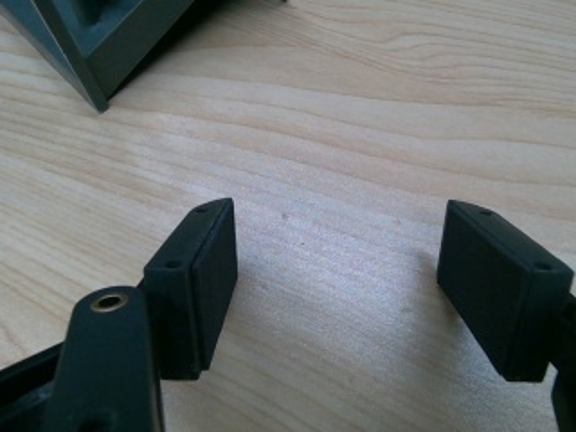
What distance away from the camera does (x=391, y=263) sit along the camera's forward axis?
0.353ft

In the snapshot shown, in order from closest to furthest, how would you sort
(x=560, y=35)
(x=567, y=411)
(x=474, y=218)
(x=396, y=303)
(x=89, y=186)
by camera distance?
(x=567, y=411), (x=474, y=218), (x=396, y=303), (x=89, y=186), (x=560, y=35)

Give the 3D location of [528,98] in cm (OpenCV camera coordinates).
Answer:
(8.8, -4.3, 13.7)

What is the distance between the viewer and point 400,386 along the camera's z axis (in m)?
0.09

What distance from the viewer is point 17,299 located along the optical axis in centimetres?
10.7

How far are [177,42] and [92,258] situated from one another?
0.307 ft

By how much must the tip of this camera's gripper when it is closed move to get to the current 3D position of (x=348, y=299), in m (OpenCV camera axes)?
(0.002, 0.016, -0.009)

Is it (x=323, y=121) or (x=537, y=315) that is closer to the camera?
(x=537, y=315)

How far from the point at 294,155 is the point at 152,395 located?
0.300ft

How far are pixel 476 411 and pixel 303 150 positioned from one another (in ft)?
0.29

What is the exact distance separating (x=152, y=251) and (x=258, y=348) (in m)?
0.04

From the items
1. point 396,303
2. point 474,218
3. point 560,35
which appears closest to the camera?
point 474,218

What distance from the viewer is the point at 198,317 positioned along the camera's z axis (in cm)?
6.9

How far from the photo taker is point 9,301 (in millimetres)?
107

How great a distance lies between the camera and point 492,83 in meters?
0.14

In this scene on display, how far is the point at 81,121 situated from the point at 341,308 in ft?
0.35

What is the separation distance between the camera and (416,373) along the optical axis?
9.3cm

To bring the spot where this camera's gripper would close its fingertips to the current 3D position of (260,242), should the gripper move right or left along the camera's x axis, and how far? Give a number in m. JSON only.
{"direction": "left", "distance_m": 0.022}

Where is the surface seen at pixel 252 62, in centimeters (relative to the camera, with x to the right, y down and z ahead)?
(-1.3, -5.9, 15.0)

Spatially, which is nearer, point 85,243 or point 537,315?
point 537,315

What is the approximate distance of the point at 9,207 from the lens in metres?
0.12

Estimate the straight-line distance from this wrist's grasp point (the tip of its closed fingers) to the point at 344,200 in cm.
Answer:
1.3

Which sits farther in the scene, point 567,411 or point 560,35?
point 560,35

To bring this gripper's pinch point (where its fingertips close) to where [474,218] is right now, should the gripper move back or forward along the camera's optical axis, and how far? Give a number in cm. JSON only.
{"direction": "back", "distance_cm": 3.1}

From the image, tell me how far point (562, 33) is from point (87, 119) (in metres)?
0.19

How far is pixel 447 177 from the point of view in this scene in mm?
121

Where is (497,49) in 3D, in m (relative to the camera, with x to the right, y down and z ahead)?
(0.084, -0.066, 0.151)
